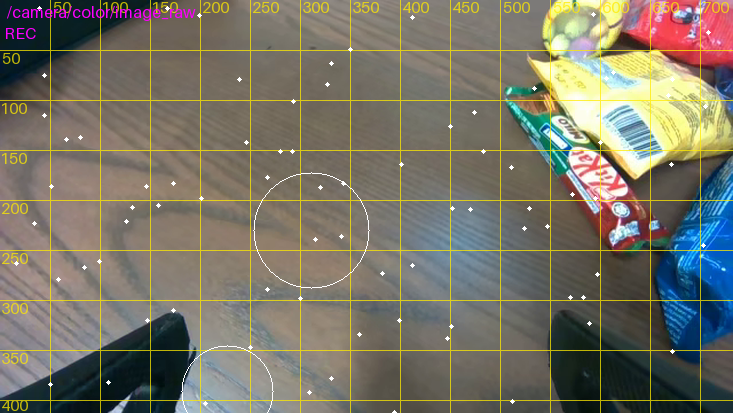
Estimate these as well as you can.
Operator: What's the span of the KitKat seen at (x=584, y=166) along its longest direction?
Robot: 5.4 inches.
